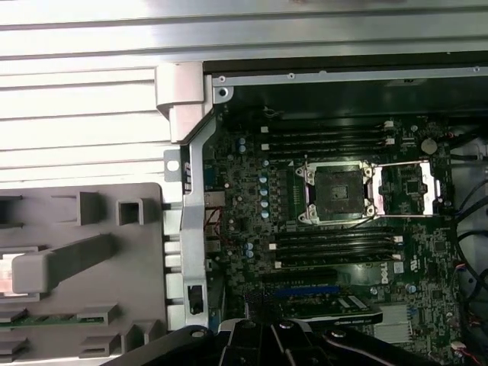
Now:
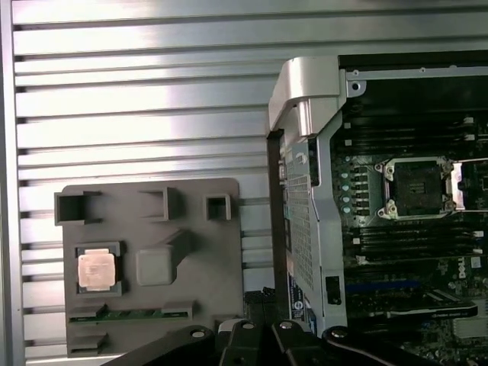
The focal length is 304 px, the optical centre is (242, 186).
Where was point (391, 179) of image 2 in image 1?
[312, 183]
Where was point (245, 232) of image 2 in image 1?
[170, 237]
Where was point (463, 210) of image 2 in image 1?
[384, 214]
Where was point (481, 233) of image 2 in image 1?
[400, 238]
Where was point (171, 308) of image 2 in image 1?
[86, 313]
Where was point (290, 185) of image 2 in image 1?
hidden
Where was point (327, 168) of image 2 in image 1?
[199, 175]
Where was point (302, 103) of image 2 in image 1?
[170, 110]
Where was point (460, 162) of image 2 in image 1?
[380, 167]
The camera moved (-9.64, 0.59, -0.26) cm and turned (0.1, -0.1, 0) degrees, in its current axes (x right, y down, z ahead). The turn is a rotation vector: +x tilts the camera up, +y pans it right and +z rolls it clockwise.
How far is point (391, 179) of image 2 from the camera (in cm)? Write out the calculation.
Same point in image 1: (312, 183)
Lens distortion: small
With the camera's turn undone = (312, 183) rotated by (-0.1, 0.1, 0) degrees = (313, 184)
Shift in x = 313 − 391 = -78 px
Pixels from centre = 313 − 242 = 71 px
Depth = (focal length × move right − pixels from centre × move ahead) ÷ shift = (304 × (-9.64) − 71 × (-0.26)) ÷ (-78) = (-2930.56 − (-18.46)) ÷ (-78) = -2912.1 ÷ (-78) = 37.3 cm
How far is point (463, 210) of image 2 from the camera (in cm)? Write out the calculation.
Same point in image 1: (384, 214)
Lens distortion: small
With the camera's turn undone = (384, 214) rotated by (-0.1, 0.1, 0) degrees = (385, 215)
Shift in x = 385 − 463 = -78 px
Pixels from centre = 385 − 242 = 143 px
Depth = (focal length × move right − pixels from centre × move ahead) ÷ shift = (304 × (-9.64) − 143 × (-0.26)) ÷ (-78) = (-2930.56 − (-37.18)) ÷ (-78) = -2893.38 ÷ (-78) = 37.1 cm
